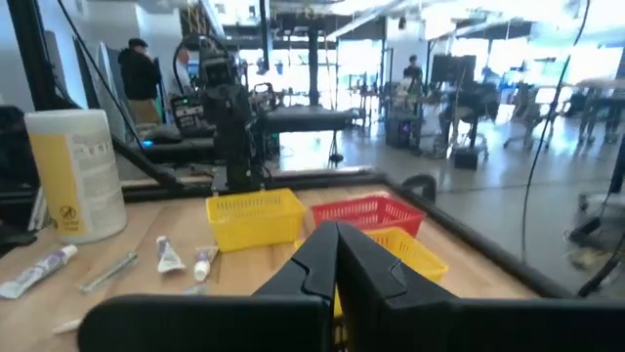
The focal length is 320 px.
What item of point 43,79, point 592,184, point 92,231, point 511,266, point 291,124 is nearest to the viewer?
point 511,266

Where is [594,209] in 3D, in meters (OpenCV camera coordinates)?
(2.408, 0.271, 2.657)

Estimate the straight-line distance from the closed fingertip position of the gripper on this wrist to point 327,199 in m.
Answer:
0.608

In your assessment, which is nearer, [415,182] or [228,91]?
[228,91]

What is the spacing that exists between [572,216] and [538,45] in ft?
9.256

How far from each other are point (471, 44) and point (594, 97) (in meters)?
1.693

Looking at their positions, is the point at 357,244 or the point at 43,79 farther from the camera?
the point at 43,79

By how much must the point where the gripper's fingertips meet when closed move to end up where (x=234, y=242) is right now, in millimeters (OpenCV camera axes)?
(-126, 81, 385)

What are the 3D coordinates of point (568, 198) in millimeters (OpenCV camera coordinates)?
(2482, 204, 3006)

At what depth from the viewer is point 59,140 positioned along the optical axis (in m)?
0.471

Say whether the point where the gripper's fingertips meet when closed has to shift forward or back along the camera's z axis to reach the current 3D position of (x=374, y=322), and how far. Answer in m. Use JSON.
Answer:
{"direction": "back", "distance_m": 0.048}

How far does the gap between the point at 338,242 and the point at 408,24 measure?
208.50 inches

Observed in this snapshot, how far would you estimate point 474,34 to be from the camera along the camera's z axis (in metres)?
4.485

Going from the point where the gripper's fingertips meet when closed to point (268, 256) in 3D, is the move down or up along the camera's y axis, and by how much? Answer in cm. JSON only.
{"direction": "down", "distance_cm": 10.2}

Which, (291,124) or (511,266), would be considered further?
(291,124)

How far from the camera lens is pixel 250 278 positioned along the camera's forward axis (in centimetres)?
43.2

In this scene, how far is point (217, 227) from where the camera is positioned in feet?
1.553

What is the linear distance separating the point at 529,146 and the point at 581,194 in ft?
5.897

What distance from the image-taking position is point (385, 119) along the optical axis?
485.1 cm

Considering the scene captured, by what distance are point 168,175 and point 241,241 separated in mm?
329

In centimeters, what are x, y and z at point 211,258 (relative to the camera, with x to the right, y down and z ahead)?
(-14.3, 11.9, 46.5)

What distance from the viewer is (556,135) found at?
4452mm

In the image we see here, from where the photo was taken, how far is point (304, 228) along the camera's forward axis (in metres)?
0.576

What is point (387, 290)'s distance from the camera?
6.1cm

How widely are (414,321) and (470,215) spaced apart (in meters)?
2.995

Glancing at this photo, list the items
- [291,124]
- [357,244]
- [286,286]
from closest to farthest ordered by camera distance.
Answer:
[286,286], [357,244], [291,124]

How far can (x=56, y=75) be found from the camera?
0.618 meters
